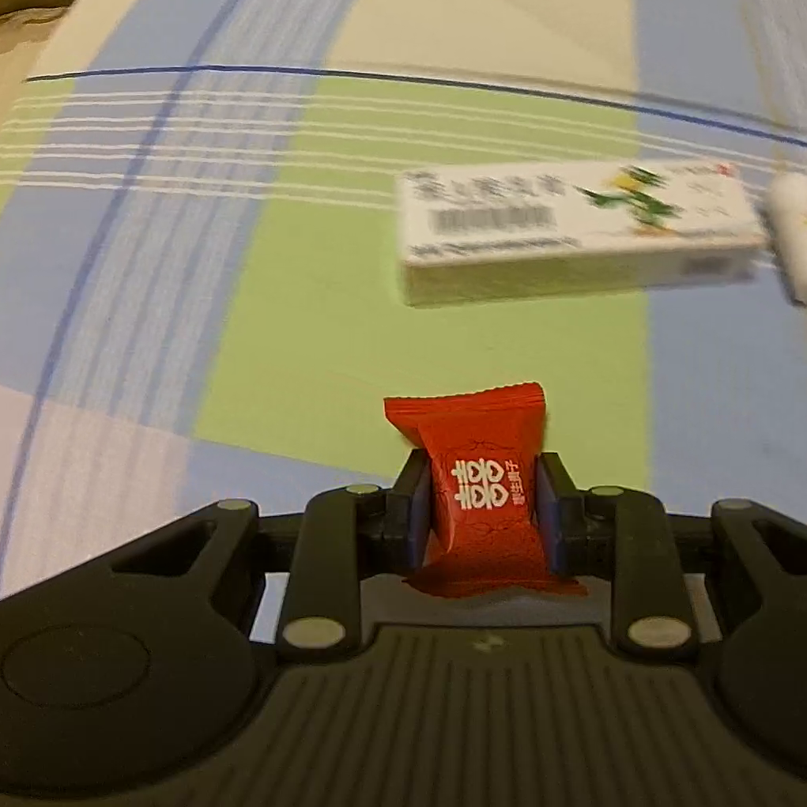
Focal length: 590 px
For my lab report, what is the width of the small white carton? 4.5 centimetres
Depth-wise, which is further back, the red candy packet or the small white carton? the small white carton
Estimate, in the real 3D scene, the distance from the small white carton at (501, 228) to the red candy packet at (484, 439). 7.0 centimetres
